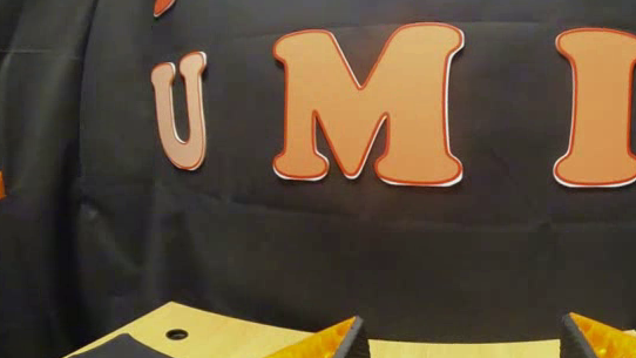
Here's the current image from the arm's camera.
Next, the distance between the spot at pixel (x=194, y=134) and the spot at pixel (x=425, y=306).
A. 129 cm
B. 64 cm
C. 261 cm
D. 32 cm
B
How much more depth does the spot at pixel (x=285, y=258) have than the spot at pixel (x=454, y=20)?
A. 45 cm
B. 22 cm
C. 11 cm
B
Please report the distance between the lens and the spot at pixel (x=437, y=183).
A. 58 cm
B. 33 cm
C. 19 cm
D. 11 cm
A
